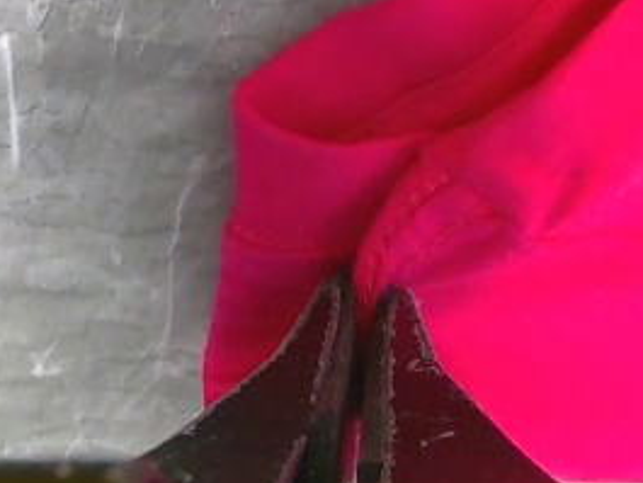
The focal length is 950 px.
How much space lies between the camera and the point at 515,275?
161 millimetres

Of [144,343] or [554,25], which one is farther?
[144,343]

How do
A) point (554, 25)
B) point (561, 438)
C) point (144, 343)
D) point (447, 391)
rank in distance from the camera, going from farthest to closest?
point (561, 438) → point (144, 343) → point (554, 25) → point (447, 391)

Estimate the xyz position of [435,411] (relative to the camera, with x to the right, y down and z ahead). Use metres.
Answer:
(0.011, 0.017, 0.094)

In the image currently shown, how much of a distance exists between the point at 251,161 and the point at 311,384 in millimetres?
46

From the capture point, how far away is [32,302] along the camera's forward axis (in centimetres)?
15.3

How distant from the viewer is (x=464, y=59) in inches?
5.32

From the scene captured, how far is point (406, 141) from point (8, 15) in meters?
0.06

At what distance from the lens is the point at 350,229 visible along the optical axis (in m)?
0.15

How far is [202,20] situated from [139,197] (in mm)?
30

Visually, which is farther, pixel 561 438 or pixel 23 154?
pixel 561 438

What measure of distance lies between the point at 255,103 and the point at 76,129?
2.5 centimetres

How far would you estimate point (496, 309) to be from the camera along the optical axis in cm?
16.6

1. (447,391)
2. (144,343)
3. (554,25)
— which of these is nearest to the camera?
(447,391)

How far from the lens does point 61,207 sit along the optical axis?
5.62 inches

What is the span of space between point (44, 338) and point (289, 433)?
0.08m

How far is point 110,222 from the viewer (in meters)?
0.15

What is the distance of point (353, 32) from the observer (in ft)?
0.42

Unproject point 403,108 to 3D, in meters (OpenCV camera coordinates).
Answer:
(0.012, -0.019, 0.137)

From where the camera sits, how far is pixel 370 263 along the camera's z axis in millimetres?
149

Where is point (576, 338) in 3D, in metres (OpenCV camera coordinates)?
(0.048, 0.018, 0.176)

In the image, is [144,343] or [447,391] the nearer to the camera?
[447,391]

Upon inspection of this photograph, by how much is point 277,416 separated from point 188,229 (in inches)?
2.44
